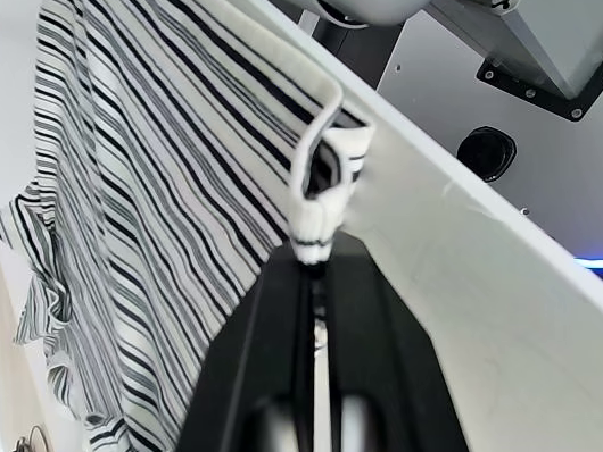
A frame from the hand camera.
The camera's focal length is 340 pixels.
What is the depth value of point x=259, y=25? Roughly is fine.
It's roughly 11 cm from the lens.

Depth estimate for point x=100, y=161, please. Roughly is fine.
It's about 20 cm away.

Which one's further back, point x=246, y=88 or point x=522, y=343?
The more distant is point x=246, y=88.

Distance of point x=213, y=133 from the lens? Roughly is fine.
Roughly 13 cm from the viewpoint.

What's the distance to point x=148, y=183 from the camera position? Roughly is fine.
17 cm, roughly.

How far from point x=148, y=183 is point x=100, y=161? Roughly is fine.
Somewhere around 6 cm.

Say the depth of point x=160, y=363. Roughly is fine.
Looks like 19 cm.

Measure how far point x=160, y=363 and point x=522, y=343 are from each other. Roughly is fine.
roughly 17 cm

